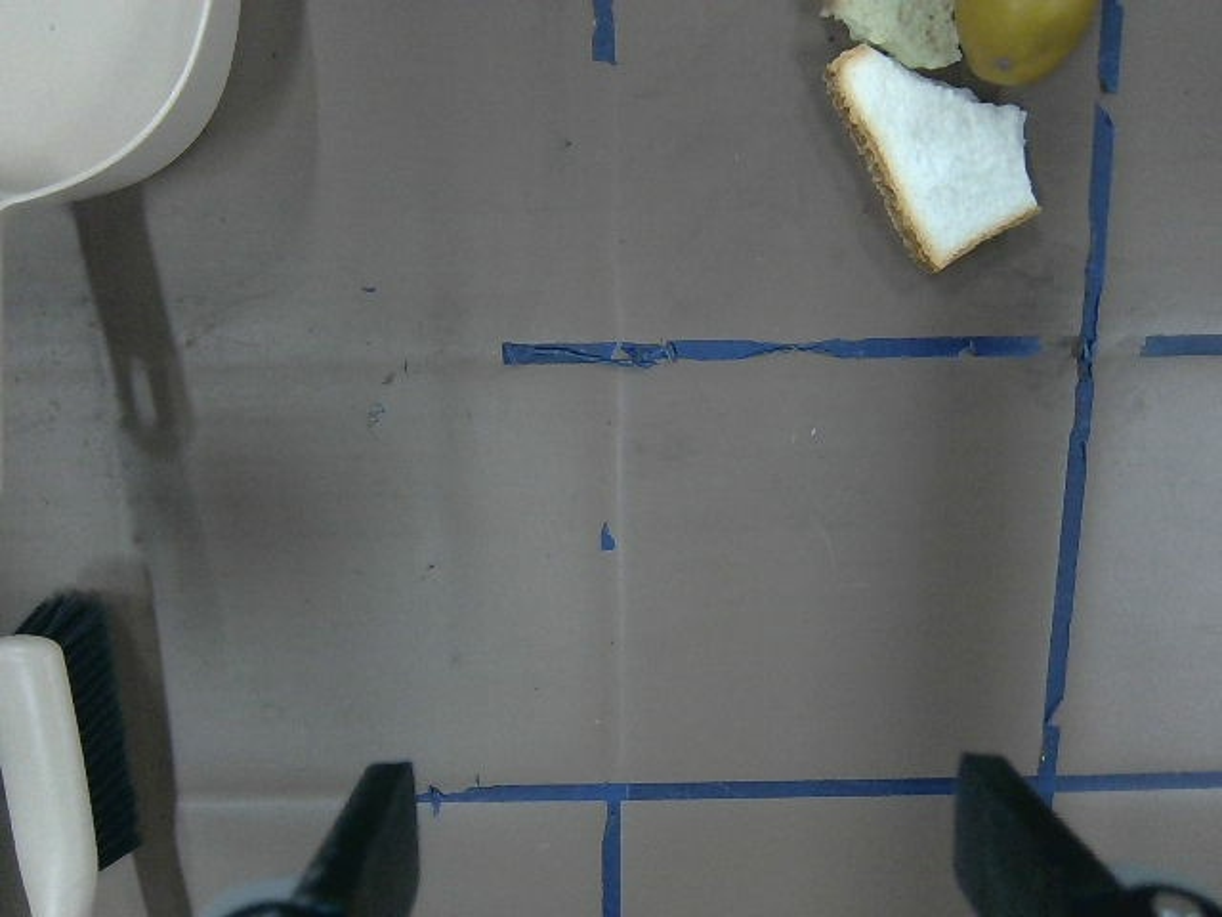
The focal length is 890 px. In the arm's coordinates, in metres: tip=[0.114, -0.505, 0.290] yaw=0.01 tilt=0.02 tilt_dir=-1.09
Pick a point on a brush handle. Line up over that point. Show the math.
Brush handle: pixel (41, 736)
Spot straight below the gripper: (634, 497)
Gap right in the picture ≈ -0.285 m
Gap up in the picture ≈ -0.099 m
Picture right, in the arm's axes = (cos(yaw), sin(yaw)) = (cos(0.01), sin(0.01)) = (1.000, 0.010)
Picture up, in the arm's axes = (-sin(yaw), cos(yaw)) = (-0.010, 1.000)
Move = gap right * picture right + gap up * picture up = -0.285 * (1.000, 0.010) + (-0.099) * (-0.010, 1.000) = (-0.284, -0.102) m
Target = tip + move = (0.114, -0.505) + (-0.284, -0.102) = (-0.170, -0.607) m
Length of the move = sqrt((-0.284)^2 + (-0.102)^2) = 0.302 m
Lined up before the move (within 0.02 m)? 0.302 >= 0.02, so no
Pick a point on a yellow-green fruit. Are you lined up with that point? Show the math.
Yellow-green fruit: pixel (1016, 39)
Spot straight below the gripper: (634, 497)
Gap right in the picture ≈ 0.160 m
Gap up in the picture ≈ 0.200 m
Picture right, in the arm's axes = (cos(yaw), sin(yaw)) = (cos(0.01), sin(0.01)) = (1.000, 0.010)
Picture up, in the arm's axes = (-sin(yaw), cos(yaw)) = (-0.010, 1.000)
Move = gap right * picture right + gap up * picture up = 0.160 * (1.000, 0.010) + 0.200 * (-0.010, 1.000) = (0.158, 0.202) m
Target = tip + move = (0.114, -0.505) + (0.158, 0.202) = (0.272, -0.303) m
Length of the move = sqrt(0.158^2 + 0.202^2) = 0.256 m
Lined up (within 0.02 m)? 0.256 >= 0.02, so no
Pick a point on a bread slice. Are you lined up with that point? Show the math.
Bread slice: pixel (944, 151)
Spot straight below the gripper: (634, 497)
Gap right in the picture ≈ 0.145 m
Gap up in the picture ≈ 0.164 m
Picture right, in the arm's axes = (cos(yaw), sin(yaw)) = (cos(0.01), sin(0.01)) = (1.000, 0.010)
Picture up, in the arm's axes = (-sin(yaw), cos(yaw)) = (-0.010, 1.000)
Move = gap right * picture right + gap up * picture up = 0.145 * (1.000, 0.010) + 0.164 * (-0.010, 1.000) = (0.143, 0.165) m
Target = tip + move = (0.114, -0.505) + (0.143, 0.165) = (0.257, -0.340) m
Length of the move = sqrt(0.143^2 + 0.165^2) = 0.218 m
Lined up (within 0.02 m)? 0.218 >= 0.02, so no
